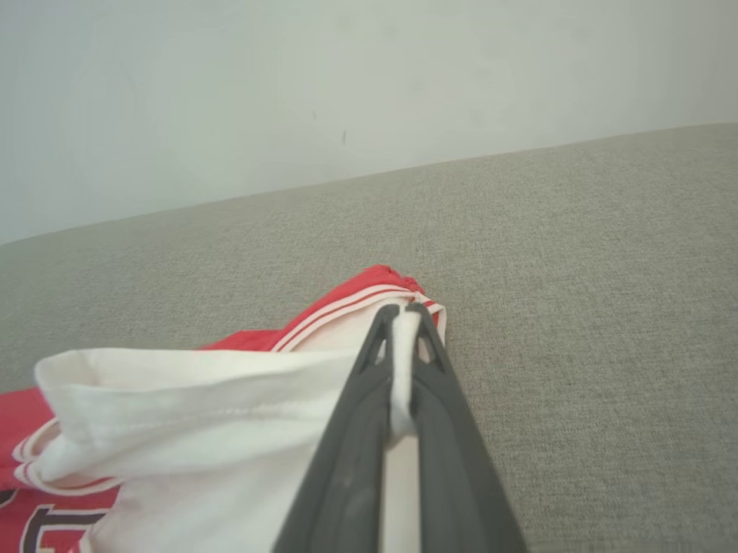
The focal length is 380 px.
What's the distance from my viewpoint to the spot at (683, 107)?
It's roughly 17.7 inches from the lens.

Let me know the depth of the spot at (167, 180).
The camera is 25.6 inches from the spot at (167, 180).

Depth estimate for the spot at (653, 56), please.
Roughly 17.0 inches from the viewpoint.

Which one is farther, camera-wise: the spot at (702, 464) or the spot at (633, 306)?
the spot at (633, 306)

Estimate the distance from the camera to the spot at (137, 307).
Somewhere near 11.2 inches.

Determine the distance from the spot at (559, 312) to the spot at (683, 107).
18.5 inches

